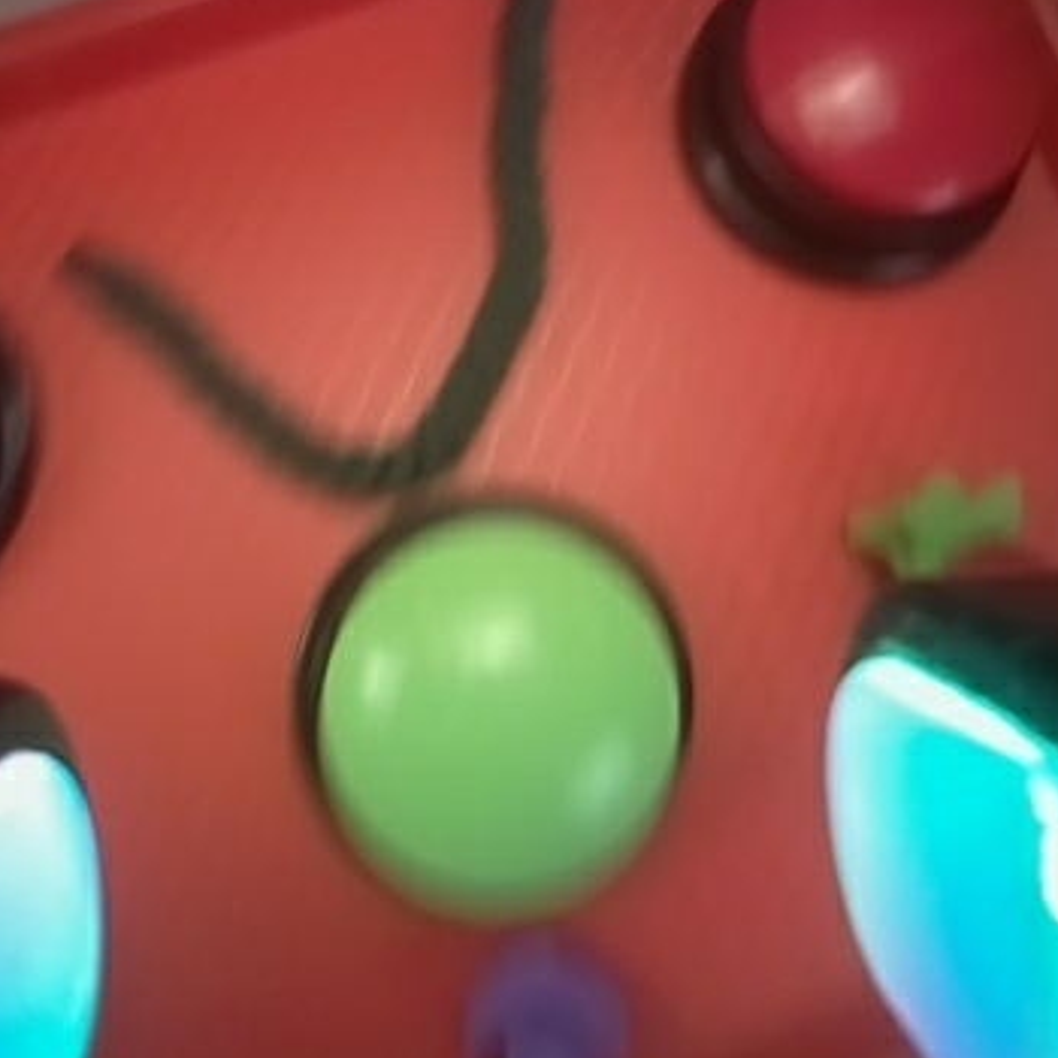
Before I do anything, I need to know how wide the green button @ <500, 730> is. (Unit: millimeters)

About 74 millimeters across.

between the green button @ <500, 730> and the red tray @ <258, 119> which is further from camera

The red tray is further away.

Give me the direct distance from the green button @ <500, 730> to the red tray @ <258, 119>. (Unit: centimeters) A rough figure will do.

About 16 centimeters.

